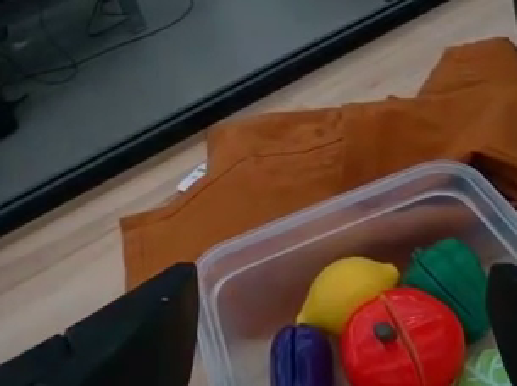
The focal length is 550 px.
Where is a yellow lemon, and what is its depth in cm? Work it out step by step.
Position in the image: (346, 292)
Endpoints: (304, 324), (379, 261)
Size in the image = √((379 − 304)² + (324 − 261)²) = 98 px
Physical size ≈ 5.4 cm
Distance = focal length × physical size ÷ size in the image = 550 × 5.4 ÷ 98 = 30.3 cm
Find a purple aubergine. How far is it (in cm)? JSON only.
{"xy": [300, 385], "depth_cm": 27.2}
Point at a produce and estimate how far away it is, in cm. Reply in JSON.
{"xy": [402, 349], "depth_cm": 24.7}
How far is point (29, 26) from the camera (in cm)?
299.9
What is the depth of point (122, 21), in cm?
281.4
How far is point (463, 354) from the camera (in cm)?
25.3
